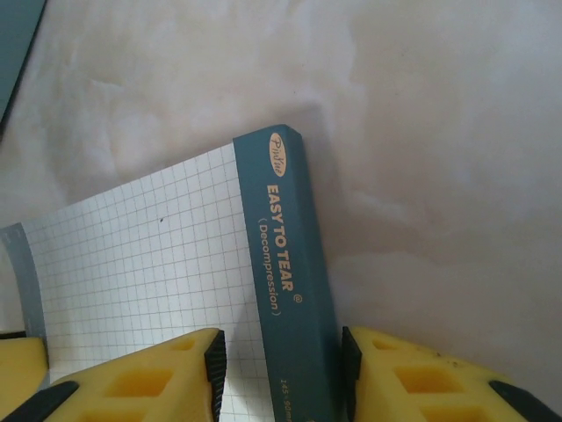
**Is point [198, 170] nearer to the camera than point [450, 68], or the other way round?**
The nearer one is point [450, 68].

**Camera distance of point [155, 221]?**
5.2 inches, roughly.

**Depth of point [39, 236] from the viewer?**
The camera is 6.8 inches from point [39, 236].

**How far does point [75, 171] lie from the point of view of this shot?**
6.3 inches, roughly.

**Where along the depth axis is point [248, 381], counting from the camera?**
It's roughly 4.3 inches from the lens.

